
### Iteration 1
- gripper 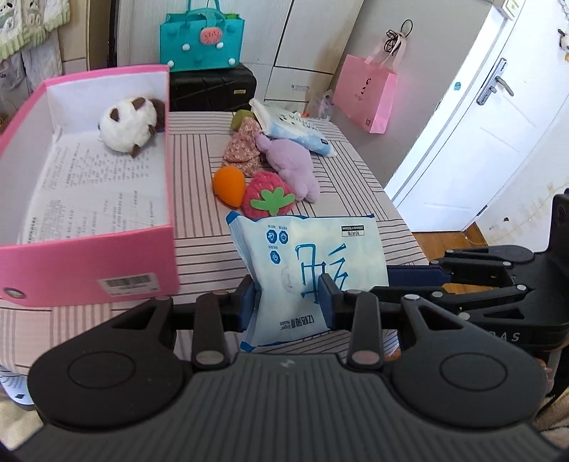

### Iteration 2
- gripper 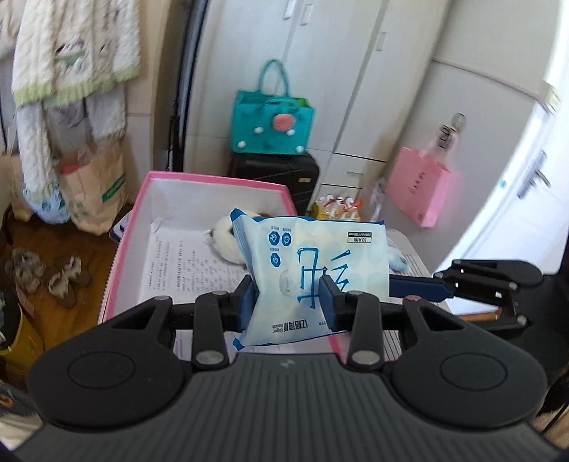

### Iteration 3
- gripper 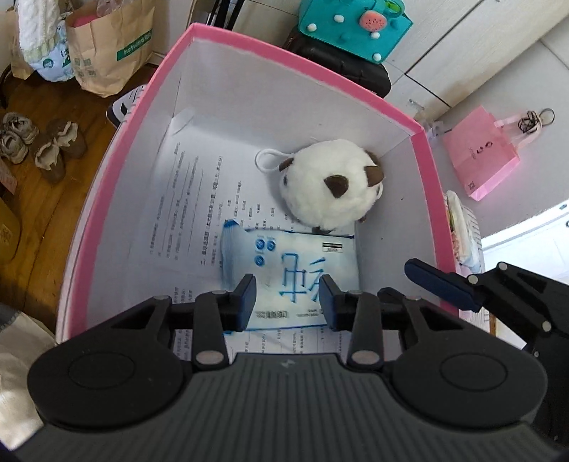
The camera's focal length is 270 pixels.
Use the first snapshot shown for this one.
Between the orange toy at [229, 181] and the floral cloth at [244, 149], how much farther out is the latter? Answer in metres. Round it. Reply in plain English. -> The gap is 0.05 meters.
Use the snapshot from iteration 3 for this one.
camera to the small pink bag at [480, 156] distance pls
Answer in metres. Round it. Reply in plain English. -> Approximately 0.78 meters.
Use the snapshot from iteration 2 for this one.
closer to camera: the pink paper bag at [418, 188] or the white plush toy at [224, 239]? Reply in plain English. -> The white plush toy is closer.
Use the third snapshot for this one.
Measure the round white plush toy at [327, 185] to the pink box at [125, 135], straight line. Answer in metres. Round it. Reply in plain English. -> They're about 0.14 meters apart.
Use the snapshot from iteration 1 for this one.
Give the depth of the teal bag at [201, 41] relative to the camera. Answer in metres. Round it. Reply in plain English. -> Its depth is about 0.71 meters.
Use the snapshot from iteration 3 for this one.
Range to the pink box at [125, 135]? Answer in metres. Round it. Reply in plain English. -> Around 0.09 meters.
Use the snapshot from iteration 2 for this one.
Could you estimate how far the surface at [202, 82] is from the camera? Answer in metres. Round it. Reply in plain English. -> It's 0.89 meters away.
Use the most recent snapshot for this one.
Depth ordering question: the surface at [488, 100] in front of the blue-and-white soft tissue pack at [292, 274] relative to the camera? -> No
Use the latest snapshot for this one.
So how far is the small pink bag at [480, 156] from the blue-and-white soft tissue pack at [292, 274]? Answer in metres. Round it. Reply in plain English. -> 0.97 meters or so.
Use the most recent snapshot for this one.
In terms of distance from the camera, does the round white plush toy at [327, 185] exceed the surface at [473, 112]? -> No
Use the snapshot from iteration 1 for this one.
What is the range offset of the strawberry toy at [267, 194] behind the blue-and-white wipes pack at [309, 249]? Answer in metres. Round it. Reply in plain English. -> The gap is 0.13 meters.
